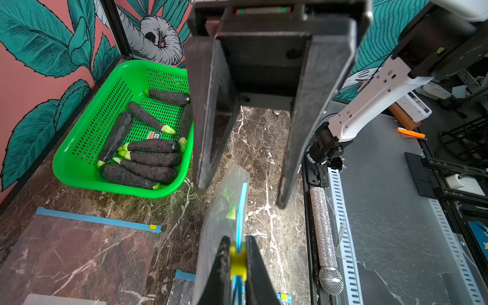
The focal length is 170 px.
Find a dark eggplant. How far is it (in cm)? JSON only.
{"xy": [122, 125], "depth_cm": 48.2}
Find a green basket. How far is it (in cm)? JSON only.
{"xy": [138, 75], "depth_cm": 54.7}
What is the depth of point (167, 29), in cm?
63.7
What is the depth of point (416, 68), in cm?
27.3
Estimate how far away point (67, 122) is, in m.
0.522
